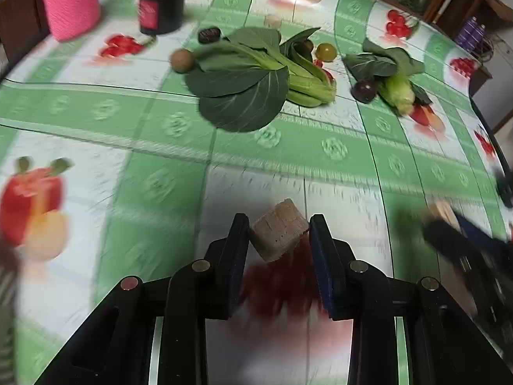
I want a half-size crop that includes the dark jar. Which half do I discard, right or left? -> Right.
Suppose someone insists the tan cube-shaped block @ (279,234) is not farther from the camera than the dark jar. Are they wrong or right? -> Right.
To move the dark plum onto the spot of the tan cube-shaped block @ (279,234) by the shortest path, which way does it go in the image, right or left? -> Left.
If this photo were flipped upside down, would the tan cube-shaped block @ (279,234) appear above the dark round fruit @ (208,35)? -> Yes.
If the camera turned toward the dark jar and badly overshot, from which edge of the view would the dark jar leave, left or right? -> Right.
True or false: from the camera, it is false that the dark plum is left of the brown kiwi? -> True.
